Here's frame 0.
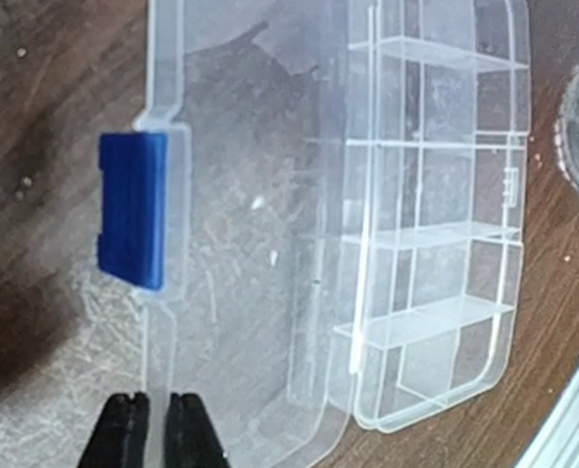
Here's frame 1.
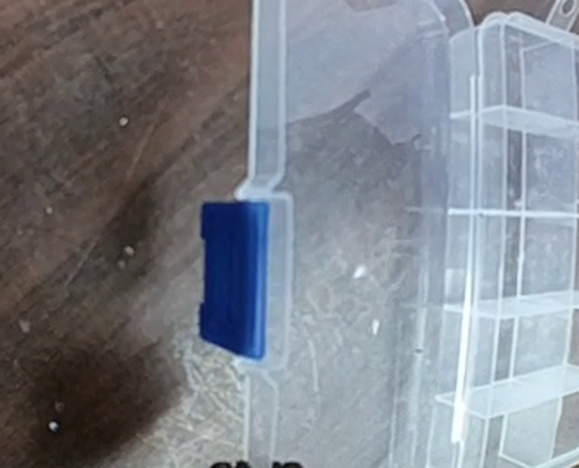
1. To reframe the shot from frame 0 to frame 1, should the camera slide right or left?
left
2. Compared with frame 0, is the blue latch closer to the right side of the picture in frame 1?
yes
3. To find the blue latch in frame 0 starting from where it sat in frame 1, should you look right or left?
left
